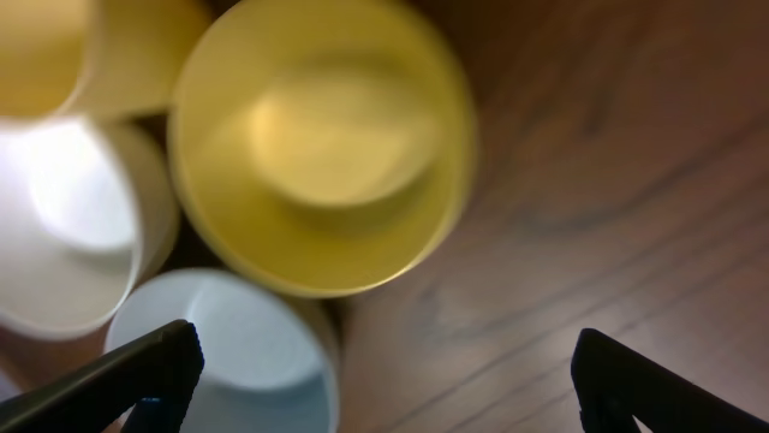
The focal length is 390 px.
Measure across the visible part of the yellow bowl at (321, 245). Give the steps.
Real size ≈ 13.1 cm
Opposite edges: (171, 148), (474, 148)
Size in pixels = 474 - 171 = 303 px
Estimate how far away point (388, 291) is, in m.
0.20
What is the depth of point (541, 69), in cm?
16.9
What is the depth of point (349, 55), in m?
0.18
